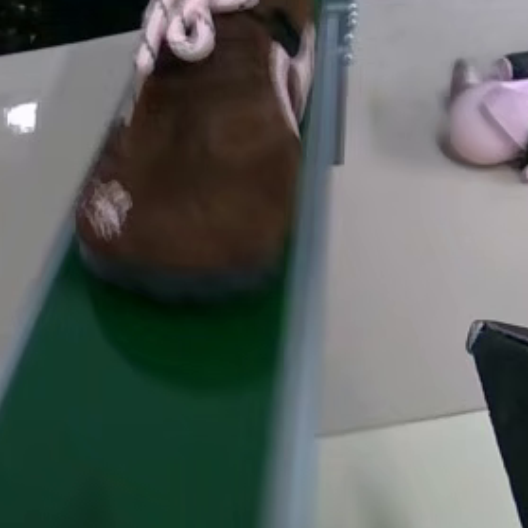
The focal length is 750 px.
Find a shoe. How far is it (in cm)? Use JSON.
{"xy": [190, 190], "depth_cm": 20.9}
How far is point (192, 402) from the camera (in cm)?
18.8
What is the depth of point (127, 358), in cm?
20.1
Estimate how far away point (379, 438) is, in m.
0.26
